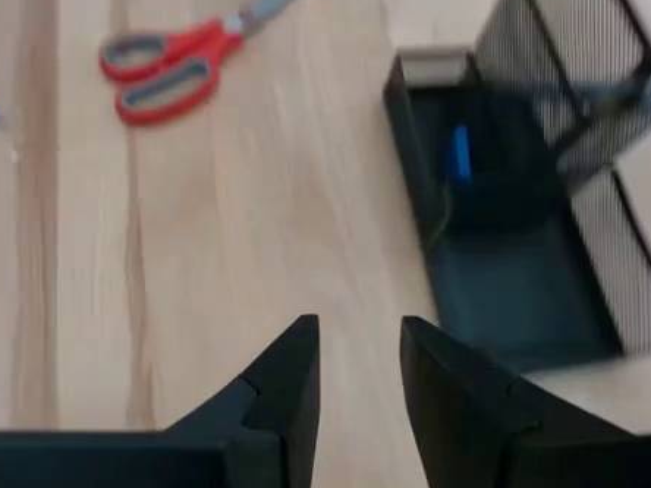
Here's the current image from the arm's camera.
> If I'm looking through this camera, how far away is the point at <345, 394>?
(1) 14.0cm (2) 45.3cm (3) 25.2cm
(3) 25.2cm
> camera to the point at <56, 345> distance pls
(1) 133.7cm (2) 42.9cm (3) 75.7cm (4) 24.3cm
(4) 24.3cm
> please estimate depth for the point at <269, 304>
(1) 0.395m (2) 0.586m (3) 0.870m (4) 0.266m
(4) 0.266m
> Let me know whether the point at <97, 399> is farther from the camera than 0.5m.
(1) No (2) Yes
(1) No
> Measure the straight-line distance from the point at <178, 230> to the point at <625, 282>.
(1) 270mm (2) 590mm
(1) 270mm
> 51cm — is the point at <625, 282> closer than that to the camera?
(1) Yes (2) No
(1) Yes
